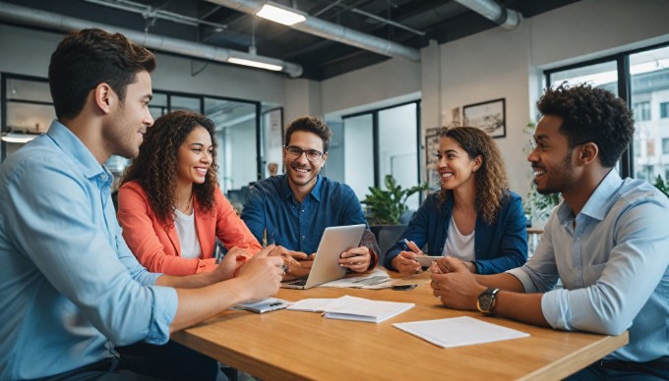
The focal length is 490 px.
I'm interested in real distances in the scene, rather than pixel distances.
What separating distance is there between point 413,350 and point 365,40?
20.1 ft

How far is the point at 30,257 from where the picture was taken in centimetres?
110

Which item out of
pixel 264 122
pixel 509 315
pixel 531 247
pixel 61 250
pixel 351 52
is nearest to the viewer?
pixel 61 250

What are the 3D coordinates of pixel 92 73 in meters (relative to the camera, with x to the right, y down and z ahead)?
(-0.64, -0.31, 1.31)

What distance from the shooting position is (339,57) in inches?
340

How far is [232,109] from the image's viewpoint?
31.7ft

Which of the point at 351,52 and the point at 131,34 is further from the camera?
the point at 351,52

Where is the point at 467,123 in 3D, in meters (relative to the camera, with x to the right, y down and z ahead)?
(1.81, -0.91, 6.70)

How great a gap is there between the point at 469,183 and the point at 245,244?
1187 millimetres

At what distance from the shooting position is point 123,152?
1.44m

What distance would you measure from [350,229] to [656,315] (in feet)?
3.43

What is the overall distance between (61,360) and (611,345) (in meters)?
1.32

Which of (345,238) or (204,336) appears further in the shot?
(345,238)

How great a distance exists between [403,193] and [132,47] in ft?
14.9

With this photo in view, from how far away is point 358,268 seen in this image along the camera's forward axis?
214cm

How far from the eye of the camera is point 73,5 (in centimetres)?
647

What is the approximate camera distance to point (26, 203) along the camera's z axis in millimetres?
1084

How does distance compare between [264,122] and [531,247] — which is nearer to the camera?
[531,247]

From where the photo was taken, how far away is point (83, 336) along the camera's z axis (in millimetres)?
1252

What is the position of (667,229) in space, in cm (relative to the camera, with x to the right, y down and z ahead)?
(86, 10, 127)

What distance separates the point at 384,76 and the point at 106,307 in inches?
293

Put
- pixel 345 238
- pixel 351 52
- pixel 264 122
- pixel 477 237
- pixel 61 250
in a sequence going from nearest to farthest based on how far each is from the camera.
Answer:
1. pixel 61 250
2. pixel 345 238
3. pixel 477 237
4. pixel 351 52
5. pixel 264 122

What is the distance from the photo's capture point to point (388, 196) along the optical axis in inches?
224
